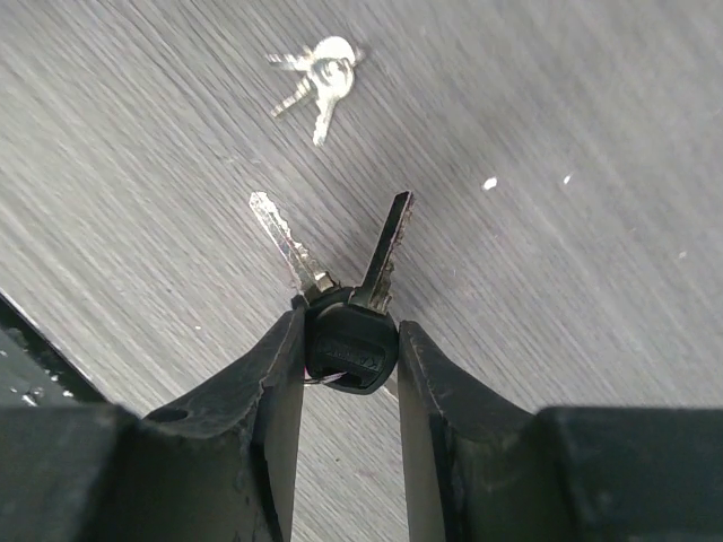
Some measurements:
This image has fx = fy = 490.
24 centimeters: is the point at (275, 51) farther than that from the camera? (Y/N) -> N
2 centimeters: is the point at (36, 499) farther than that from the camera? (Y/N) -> Y
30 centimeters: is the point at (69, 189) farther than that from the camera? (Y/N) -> N
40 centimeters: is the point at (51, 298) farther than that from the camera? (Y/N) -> N
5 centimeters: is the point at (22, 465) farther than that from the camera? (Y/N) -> N
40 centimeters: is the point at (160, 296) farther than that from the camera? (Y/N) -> N
